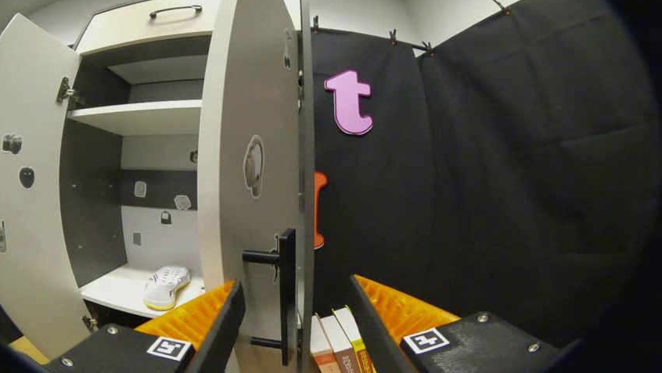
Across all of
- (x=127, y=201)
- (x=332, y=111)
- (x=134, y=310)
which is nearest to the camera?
(x=134, y=310)

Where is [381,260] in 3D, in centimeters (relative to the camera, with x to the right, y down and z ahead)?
(19.9, 31.7, 89.8)

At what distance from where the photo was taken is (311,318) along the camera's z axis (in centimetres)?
40.6

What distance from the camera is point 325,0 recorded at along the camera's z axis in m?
1.274

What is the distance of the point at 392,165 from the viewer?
0.900m

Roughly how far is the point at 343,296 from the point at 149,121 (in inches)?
35.38

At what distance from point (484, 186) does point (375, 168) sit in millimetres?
419

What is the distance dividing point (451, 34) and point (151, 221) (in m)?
1.838

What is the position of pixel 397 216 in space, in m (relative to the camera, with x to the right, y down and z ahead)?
(0.253, 0.130, 0.908)

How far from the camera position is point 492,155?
736 millimetres

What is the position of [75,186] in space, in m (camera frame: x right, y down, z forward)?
(-0.530, 0.019, 0.315)

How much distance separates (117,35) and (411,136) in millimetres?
996

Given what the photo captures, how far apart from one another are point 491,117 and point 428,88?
0.352 m

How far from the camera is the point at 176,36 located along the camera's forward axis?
0.315 meters

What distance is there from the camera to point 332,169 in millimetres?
847

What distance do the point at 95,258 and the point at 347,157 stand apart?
842 mm

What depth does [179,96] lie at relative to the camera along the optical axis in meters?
0.545

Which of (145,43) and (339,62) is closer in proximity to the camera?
(145,43)

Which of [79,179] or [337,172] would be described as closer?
[79,179]

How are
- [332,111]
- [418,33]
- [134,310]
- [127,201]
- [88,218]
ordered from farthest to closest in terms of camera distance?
[418,33] → [332,111] → [127,201] → [88,218] → [134,310]

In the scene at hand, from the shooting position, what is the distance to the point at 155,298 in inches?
13.67

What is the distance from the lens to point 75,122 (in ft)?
0.962
